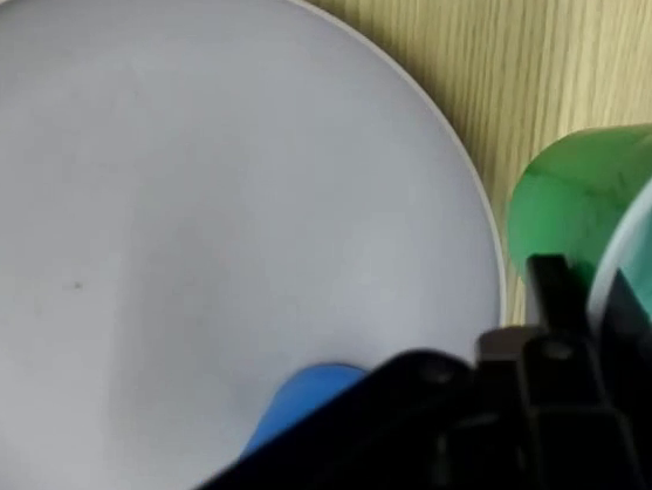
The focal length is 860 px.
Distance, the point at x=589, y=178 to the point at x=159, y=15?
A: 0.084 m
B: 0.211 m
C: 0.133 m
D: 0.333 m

B: 0.211 m

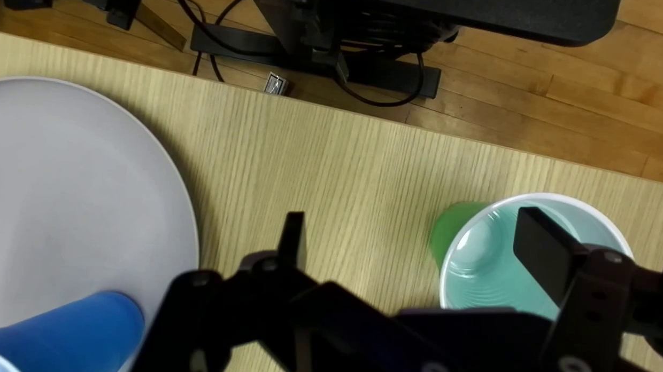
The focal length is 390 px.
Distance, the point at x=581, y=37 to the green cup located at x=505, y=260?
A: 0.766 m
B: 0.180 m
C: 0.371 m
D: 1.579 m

B: 0.180 m

